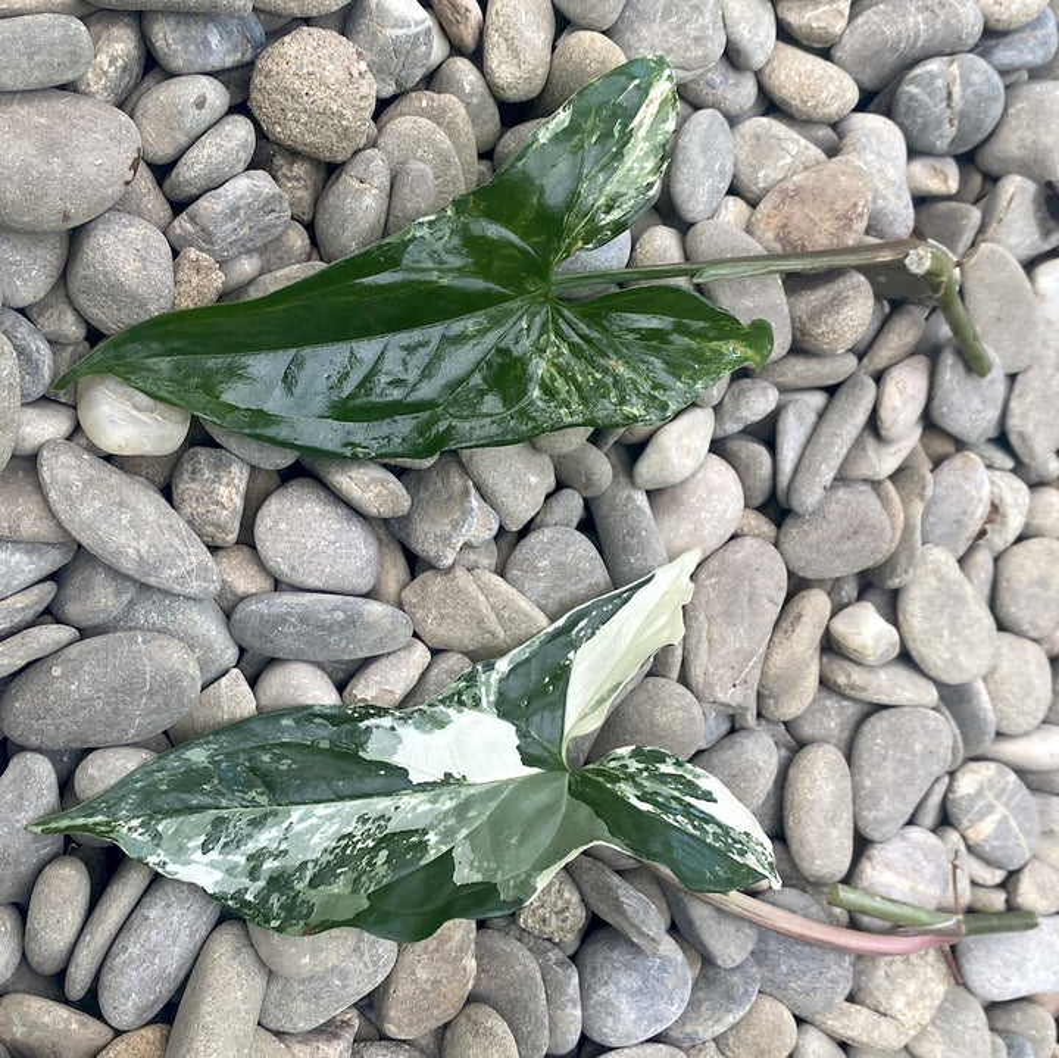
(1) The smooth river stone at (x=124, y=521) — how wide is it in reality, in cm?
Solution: 2 centimeters.
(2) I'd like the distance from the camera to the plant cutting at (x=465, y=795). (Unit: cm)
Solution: 36 centimeters.
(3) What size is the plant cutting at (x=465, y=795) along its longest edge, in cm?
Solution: 25 centimeters.
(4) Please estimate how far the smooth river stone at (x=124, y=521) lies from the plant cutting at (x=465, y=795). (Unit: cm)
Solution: 11 centimeters.
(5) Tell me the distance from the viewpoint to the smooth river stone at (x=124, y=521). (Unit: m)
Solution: 0.35 meters.
